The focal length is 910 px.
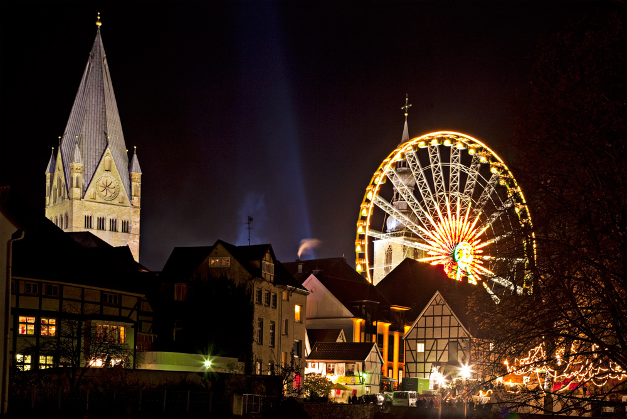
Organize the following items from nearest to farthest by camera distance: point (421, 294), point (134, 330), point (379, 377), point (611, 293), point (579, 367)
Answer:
point (611, 293) < point (579, 367) < point (134, 330) < point (379, 377) < point (421, 294)

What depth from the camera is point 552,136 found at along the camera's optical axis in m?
19.9

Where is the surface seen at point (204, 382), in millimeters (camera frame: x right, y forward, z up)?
(-4481, 37438, -7129)

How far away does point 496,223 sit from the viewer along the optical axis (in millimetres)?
24766

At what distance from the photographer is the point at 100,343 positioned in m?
37.5

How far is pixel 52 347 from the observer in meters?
37.0

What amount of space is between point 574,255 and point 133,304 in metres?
30.2

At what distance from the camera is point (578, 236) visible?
2012cm

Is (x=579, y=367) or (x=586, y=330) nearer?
(x=586, y=330)

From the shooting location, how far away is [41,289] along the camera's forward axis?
39.8 meters

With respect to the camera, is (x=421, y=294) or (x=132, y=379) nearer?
(x=132, y=379)

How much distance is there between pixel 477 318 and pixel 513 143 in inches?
410

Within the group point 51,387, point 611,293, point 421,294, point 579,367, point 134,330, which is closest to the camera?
point 611,293

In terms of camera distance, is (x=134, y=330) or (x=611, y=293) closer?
(x=611, y=293)

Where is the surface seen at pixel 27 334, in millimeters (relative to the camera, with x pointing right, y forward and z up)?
(-12325, 39219, -5384)

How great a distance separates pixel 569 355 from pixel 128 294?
3002 cm

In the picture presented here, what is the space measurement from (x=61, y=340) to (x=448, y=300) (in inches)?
1406

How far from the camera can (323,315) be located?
6638 cm

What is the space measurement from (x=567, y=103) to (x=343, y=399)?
3424 centimetres

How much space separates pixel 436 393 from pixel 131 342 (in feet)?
66.7

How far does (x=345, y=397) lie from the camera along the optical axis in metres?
52.8

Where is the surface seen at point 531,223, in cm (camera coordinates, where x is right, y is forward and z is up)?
(494, 2062, -33)

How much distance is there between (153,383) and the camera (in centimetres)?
3509
